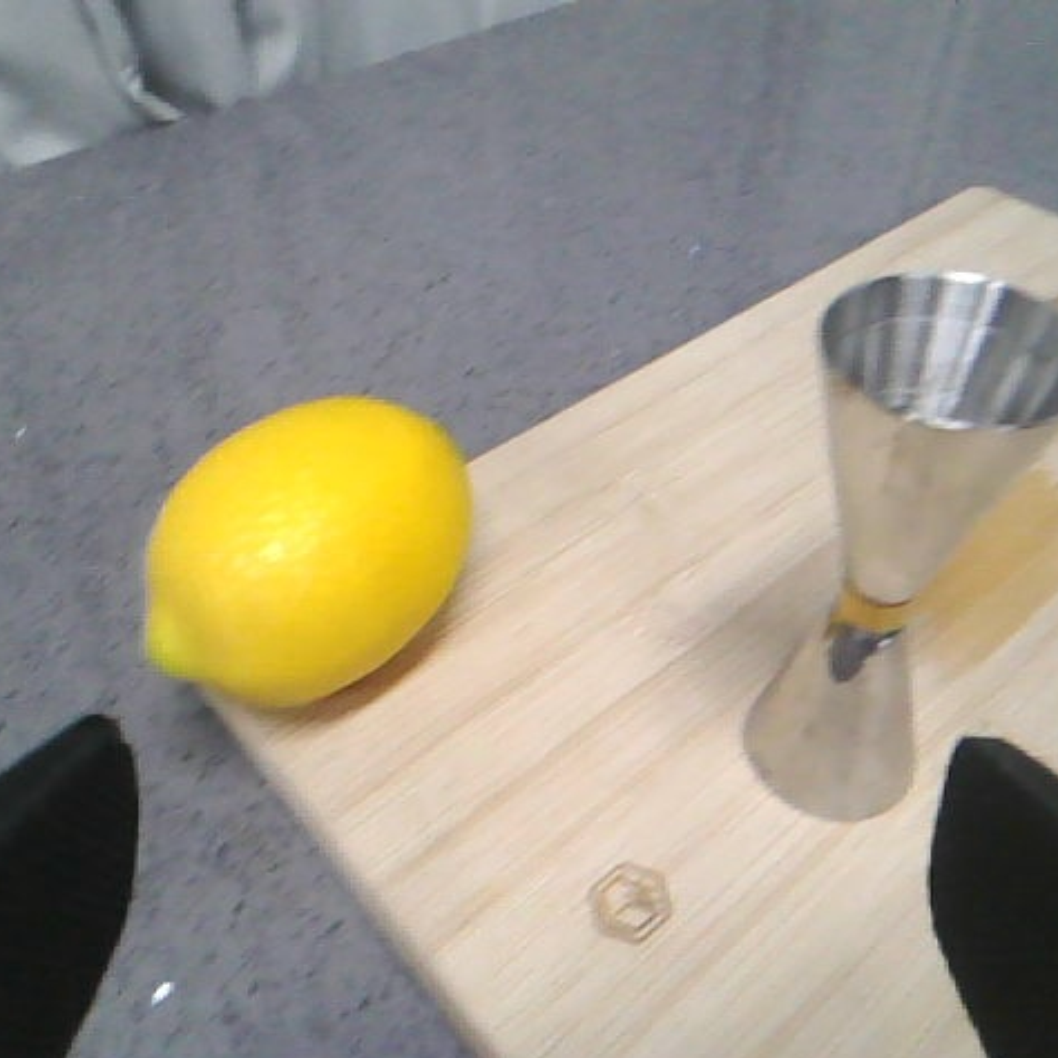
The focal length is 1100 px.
What's the actual width across the lemon? I need it in millimetres. Just the number.
=> 74
please estimate depth for the lemon
I need it in millimetres. Just the number.
=> 244
Give the 3D distance separating the lemon near [309, 541] and the jigger near [954, 373]. I need it in millimetres. Just the number.
=> 139
which one is more distant the pale wooden cutting board or the jigger
=> pale wooden cutting board
